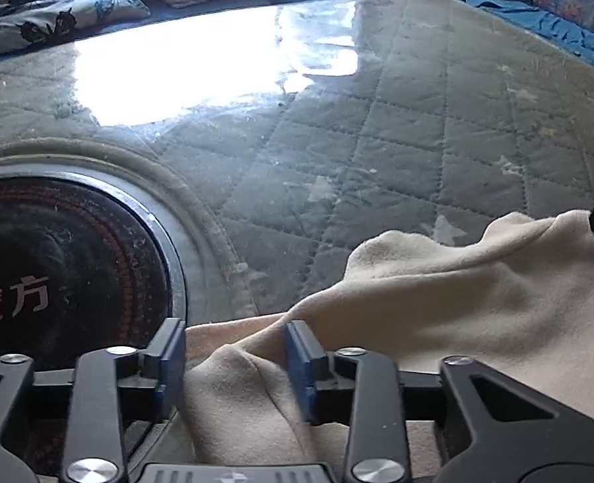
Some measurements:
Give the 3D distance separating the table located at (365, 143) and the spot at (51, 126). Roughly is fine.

215mm

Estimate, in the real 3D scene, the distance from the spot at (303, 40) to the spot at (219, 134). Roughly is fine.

183mm

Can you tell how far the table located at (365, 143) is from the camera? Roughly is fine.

301mm

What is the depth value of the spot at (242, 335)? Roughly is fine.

171mm

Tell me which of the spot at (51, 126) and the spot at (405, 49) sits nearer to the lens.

the spot at (51, 126)

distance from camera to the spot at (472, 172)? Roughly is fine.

285mm

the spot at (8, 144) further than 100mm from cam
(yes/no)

yes

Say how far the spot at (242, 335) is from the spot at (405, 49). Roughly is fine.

351mm

